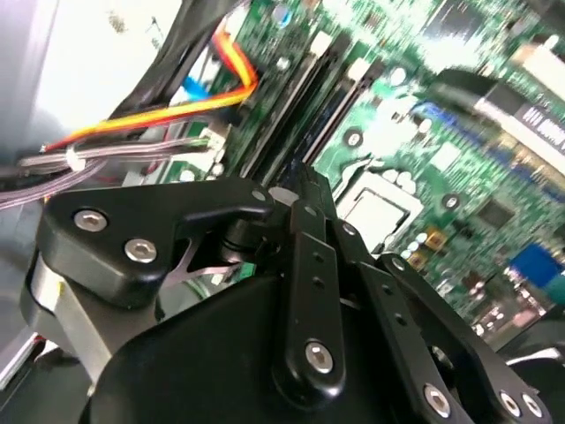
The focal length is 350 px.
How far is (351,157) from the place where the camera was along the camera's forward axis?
0.656ft

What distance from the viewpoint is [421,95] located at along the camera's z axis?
0.603 ft

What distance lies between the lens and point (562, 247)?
0.740 feet

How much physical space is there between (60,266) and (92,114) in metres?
0.163

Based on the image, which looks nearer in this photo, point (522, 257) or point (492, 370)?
point (492, 370)

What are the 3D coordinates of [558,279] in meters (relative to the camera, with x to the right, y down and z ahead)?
(0.168, 0.043, 0.209)

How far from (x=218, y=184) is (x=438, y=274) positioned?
0.188 m

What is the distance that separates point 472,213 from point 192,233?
0.617ft

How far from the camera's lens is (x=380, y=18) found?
0.547 ft

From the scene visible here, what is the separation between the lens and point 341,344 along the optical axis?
7.0 cm

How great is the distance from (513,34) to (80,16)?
0.220m

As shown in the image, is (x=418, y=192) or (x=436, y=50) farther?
(x=418, y=192)

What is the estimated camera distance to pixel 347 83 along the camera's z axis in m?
0.172

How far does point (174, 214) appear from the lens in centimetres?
9.0

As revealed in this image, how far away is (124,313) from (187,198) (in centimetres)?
3.7

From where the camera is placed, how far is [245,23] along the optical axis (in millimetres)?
168

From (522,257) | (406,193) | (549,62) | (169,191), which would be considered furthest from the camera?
(522,257)

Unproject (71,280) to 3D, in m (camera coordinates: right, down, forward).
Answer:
(-0.044, 0.015, 0.072)

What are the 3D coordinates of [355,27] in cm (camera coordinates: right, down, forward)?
(3.6, -8.8, 16.8)

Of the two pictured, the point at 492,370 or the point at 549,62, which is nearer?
the point at 492,370

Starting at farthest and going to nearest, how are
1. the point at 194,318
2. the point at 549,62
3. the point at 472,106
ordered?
1. the point at 549,62
2. the point at 472,106
3. the point at 194,318

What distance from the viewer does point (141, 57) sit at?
0.451 ft

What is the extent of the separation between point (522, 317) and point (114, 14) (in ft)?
0.880
